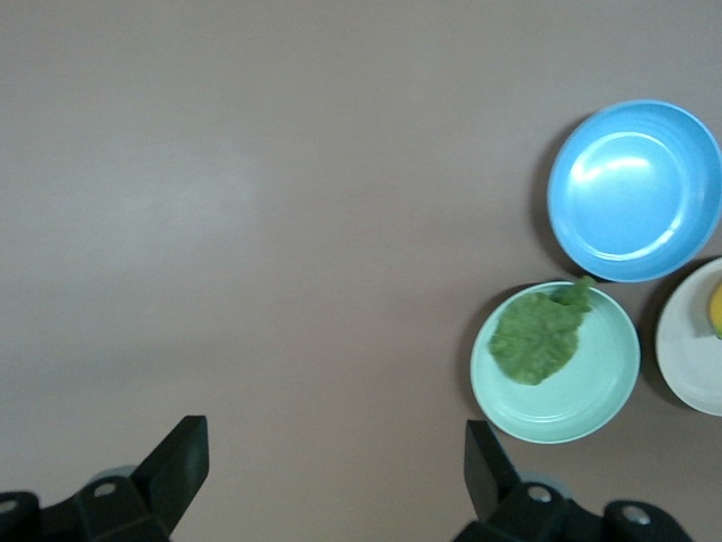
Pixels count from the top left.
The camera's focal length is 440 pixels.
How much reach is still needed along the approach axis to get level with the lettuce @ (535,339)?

35.1 cm

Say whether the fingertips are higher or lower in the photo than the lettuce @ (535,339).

lower

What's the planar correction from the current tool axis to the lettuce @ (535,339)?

21.2 cm right, 4.4 cm down

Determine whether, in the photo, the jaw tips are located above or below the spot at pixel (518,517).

above

